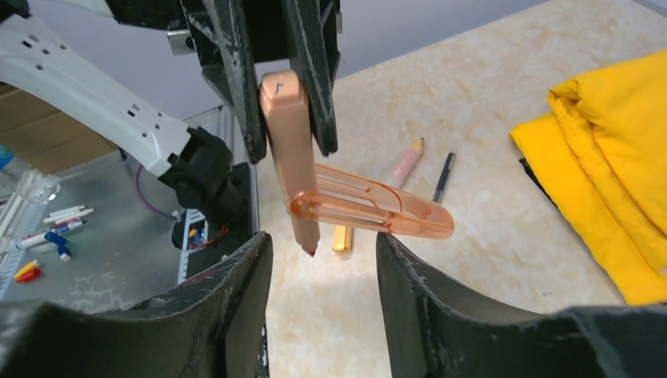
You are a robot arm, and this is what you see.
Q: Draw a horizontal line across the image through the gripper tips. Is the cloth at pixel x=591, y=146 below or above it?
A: above
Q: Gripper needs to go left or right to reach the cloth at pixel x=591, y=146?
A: right
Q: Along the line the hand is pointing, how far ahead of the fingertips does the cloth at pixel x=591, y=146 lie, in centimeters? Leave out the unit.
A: 20.7
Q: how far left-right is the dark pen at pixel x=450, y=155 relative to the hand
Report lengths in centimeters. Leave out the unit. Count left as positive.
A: -16.9
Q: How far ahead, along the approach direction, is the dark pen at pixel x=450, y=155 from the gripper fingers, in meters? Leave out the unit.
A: 0.268
